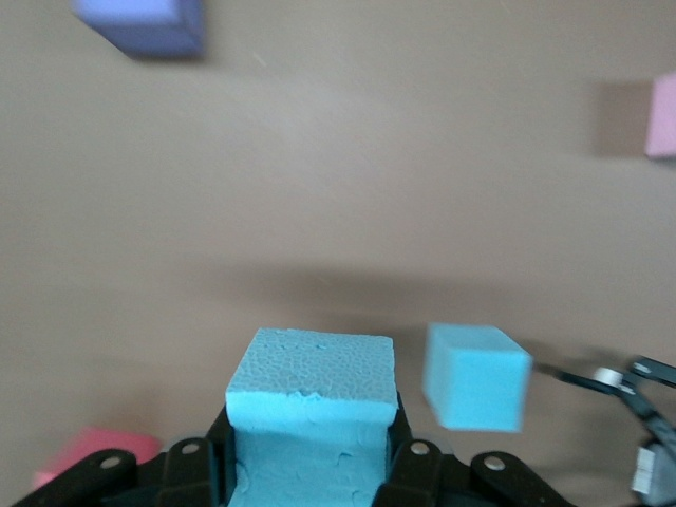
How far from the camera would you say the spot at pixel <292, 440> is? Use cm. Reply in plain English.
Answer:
Estimated at 12.7 cm.
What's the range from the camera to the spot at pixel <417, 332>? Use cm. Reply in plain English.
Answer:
Around 35.1 cm.
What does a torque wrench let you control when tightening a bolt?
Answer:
How much torque is applied
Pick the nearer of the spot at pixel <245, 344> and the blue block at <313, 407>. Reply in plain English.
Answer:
The blue block at <313, 407> is nearer.
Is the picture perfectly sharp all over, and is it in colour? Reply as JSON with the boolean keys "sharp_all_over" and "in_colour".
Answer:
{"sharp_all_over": false, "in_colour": true}
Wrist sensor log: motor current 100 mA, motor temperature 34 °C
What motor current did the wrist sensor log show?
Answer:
100 mA
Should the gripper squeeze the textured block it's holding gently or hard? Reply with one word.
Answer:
Gently
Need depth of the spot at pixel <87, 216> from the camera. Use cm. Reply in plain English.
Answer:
Somewhere near 32.3 cm.
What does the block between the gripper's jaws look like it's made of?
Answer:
Soft foam or sponge
